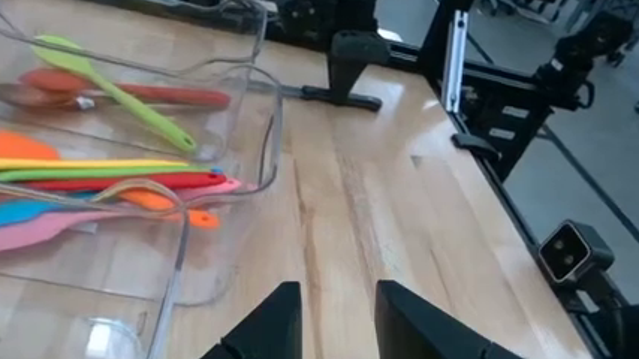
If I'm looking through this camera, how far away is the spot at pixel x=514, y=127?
Depth: 858 millimeters.
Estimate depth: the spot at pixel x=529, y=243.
I'd say 487 millimeters.
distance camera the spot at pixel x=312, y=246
394 millimeters, roughly.
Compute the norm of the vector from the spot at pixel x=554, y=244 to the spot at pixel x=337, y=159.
The distance is about 220 millimeters.
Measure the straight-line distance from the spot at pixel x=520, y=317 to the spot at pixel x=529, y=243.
Best guess: 113 millimeters.
